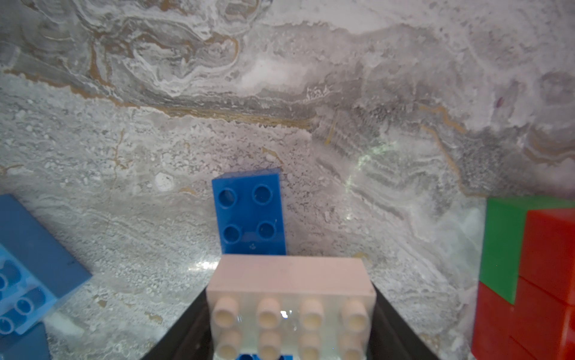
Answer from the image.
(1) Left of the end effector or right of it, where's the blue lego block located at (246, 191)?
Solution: left
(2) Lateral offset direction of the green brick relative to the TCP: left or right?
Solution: right
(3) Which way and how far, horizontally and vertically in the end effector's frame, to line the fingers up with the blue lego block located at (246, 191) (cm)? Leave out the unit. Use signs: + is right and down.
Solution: [-2.0, -3.8]
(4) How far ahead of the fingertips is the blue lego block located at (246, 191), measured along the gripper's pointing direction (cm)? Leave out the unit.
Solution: 2.1
